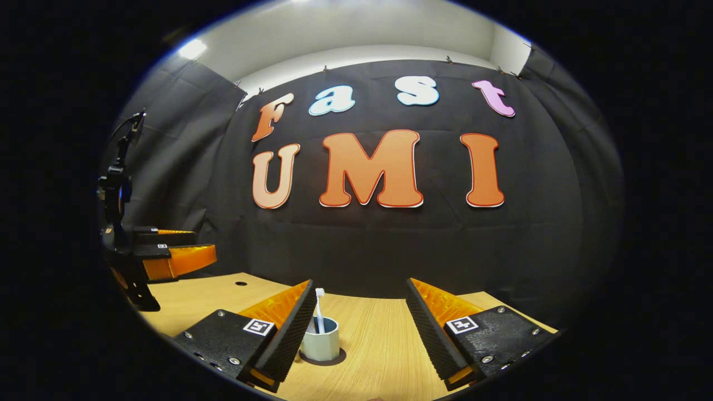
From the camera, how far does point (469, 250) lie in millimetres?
494

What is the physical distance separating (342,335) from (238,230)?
29.88 inches

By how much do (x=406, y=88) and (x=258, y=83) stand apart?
1.208 m

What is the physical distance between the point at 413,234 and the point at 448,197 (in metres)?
0.178

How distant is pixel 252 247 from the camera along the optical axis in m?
0.751

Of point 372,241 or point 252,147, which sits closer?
point 372,241

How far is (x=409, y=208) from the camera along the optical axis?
21.86 inches

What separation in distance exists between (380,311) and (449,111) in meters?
0.856

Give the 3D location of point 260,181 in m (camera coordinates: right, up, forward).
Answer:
(-0.472, 0.131, 0.769)

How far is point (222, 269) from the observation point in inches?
27.53

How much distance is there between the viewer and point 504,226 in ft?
1.498

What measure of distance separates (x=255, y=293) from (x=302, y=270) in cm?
24.0

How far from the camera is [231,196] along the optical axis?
30.78 inches

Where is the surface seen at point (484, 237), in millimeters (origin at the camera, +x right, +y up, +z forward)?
(423, -123, 479)

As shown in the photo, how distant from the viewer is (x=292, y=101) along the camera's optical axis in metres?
0.784

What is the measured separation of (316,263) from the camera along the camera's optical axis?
653 millimetres

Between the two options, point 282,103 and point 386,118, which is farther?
point 282,103

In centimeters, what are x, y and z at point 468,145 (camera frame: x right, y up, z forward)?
(38.7, 23.8, 50.6)

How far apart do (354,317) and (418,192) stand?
0.491 m

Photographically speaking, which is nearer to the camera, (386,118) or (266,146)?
(386,118)

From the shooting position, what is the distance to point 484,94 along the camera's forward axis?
0.487 metres
